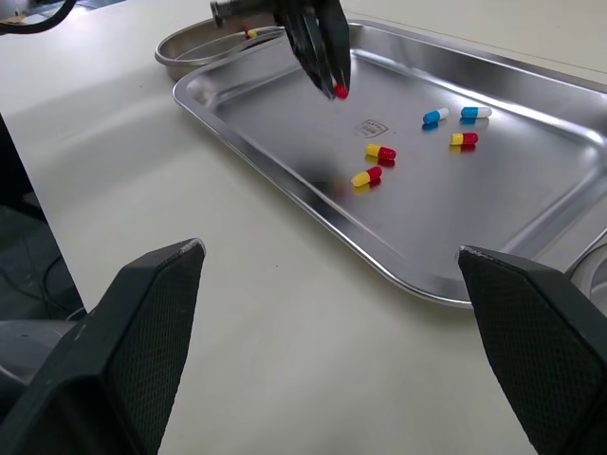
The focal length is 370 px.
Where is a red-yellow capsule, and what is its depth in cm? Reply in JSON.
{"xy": [372, 174], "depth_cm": 22.4}
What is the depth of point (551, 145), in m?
0.231
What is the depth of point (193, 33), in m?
0.411
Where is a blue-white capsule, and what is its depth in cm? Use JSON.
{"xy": [439, 114], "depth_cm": 26.2}
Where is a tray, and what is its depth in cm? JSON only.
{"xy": [524, 194], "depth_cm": 20.4}
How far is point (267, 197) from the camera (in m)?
0.231
